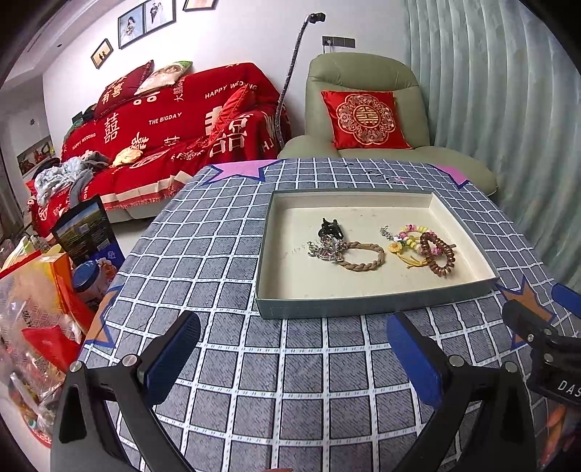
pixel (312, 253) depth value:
28 cm
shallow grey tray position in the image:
(363, 303)
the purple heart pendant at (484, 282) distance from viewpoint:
not in the image
